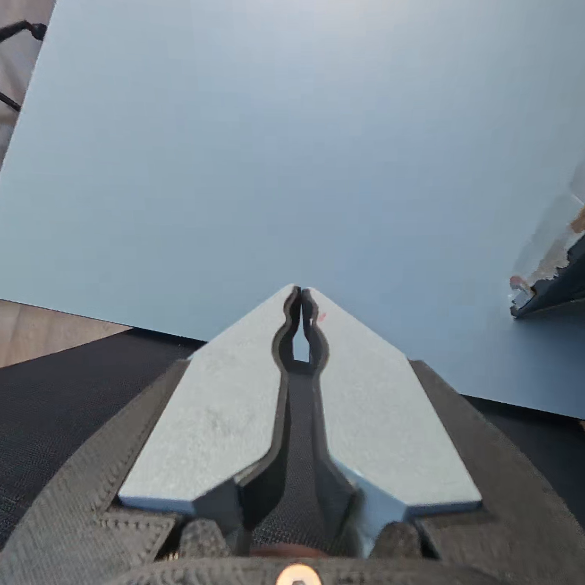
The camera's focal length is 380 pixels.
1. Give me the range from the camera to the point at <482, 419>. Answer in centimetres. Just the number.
7.6
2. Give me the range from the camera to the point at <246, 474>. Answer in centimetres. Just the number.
6.6
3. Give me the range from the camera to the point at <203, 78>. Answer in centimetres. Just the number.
46.5
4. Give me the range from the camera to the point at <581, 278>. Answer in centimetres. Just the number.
21.4
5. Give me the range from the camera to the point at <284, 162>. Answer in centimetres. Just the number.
40.4
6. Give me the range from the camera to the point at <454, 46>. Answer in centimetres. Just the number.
38.1
